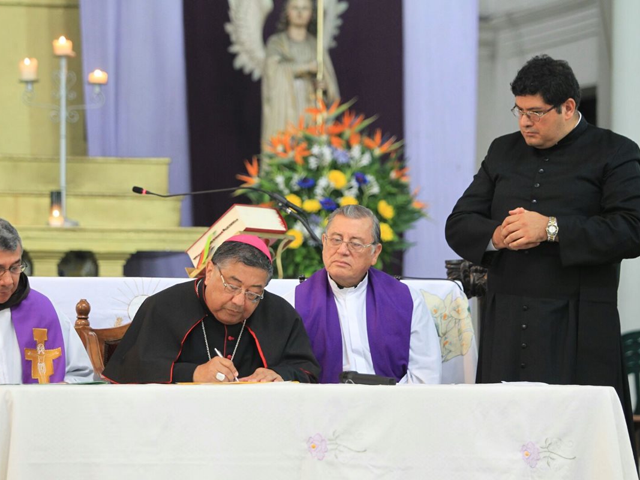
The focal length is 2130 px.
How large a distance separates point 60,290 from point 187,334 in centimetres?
160

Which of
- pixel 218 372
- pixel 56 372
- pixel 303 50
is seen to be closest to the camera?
pixel 218 372

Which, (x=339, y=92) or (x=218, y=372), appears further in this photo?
(x=339, y=92)

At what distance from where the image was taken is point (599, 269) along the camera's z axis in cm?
685

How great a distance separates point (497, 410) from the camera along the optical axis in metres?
5.25

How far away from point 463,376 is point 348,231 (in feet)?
3.98

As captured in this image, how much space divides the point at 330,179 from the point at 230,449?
5.39m

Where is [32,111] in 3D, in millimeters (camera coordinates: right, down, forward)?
(-2111, -943, 15596)

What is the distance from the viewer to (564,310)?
271 inches

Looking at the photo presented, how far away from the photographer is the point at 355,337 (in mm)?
7950

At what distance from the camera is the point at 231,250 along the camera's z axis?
266 inches

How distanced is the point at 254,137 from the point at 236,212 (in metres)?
8.07

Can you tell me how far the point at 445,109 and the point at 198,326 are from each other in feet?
29.5

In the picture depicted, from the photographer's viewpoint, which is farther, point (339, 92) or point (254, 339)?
point (339, 92)

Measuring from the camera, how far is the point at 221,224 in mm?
8132

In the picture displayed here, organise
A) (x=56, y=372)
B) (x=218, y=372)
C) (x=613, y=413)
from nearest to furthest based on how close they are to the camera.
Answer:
(x=613, y=413) → (x=218, y=372) → (x=56, y=372)

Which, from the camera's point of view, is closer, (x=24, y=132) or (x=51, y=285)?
(x=51, y=285)

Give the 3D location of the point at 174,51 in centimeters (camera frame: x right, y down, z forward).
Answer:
(-107, -139, 1568)

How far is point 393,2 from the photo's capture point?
16220mm

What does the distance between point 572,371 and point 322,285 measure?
1.45m

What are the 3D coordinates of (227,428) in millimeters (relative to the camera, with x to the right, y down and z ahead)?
(-222, 450, 5078)

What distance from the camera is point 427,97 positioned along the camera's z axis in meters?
15.8

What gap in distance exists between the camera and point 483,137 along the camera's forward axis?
17.3 m
